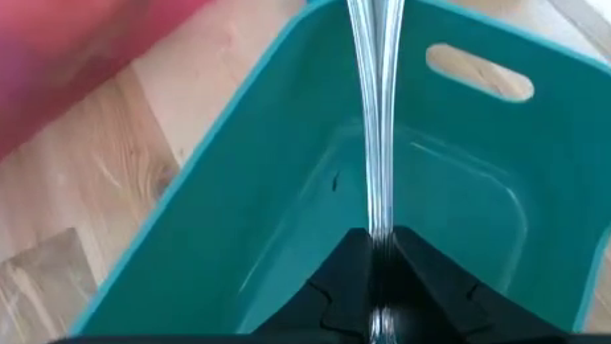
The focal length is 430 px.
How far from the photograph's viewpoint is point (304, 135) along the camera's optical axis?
5.97 inches

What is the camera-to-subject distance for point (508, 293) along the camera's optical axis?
137 millimetres

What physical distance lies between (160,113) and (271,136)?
0.235ft

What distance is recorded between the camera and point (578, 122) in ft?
0.38

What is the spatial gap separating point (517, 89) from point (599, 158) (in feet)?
0.22

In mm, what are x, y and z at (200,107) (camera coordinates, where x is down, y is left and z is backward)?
(-27, 43, -183)

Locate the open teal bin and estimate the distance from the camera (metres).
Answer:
(515, 196), 0.149 metres

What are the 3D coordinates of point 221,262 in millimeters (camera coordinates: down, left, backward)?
(28, 26, -137)

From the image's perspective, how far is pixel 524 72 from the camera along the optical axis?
120 millimetres

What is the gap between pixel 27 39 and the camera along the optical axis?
6.05 inches

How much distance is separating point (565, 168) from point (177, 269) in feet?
0.39

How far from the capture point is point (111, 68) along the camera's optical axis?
0.19m

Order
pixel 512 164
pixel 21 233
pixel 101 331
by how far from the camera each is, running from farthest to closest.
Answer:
pixel 21 233 → pixel 512 164 → pixel 101 331

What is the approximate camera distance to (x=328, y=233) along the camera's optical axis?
156mm

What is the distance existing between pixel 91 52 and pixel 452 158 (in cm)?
14.8

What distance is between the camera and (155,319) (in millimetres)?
114

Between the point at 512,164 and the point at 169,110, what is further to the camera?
the point at 169,110

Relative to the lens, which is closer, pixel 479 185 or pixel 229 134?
pixel 229 134

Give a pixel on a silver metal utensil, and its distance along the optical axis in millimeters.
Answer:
(373,77), 99 millimeters
